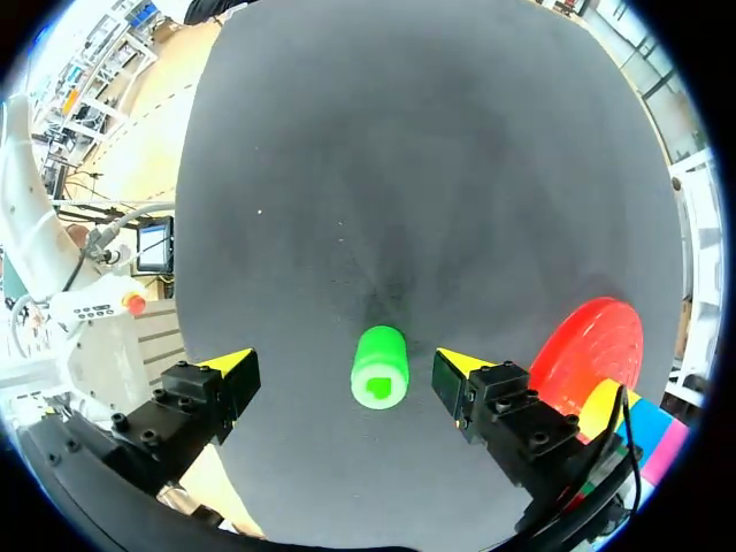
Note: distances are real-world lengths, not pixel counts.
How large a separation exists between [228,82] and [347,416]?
12.16 inches

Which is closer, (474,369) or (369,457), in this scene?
(474,369)

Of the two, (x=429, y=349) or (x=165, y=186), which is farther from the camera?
(x=165, y=186)

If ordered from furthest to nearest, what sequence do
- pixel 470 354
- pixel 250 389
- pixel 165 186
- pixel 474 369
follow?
pixel 165 186
pixel 470 354
pixel 250 389
pixel 474 369

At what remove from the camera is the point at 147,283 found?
65.4 cm

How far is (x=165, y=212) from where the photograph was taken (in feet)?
2.07

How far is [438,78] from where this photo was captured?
0.13 metres

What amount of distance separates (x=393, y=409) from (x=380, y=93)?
21.6 cm

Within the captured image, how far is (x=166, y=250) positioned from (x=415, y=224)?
2.658 ft

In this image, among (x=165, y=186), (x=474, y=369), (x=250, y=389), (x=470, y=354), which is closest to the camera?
(x=474, y=369)

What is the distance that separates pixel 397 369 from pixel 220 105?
0.819ft

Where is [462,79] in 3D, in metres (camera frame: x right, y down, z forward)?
(0.083, -0.145, 0.130)

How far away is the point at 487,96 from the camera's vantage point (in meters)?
0.13

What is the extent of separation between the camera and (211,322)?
157 millimetres

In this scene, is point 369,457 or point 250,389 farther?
point 369,457

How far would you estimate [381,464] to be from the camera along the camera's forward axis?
0.443 ft

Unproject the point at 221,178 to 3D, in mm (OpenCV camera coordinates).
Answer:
(-102, -69, 158)

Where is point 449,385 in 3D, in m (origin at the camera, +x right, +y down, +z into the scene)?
(0.038, 0.046, 0.083)

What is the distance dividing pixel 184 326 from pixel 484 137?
0.27m

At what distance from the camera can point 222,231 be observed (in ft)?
0.51

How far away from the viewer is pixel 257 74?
0.517 feet

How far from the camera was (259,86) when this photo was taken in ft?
0.51

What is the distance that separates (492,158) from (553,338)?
5.05 inches
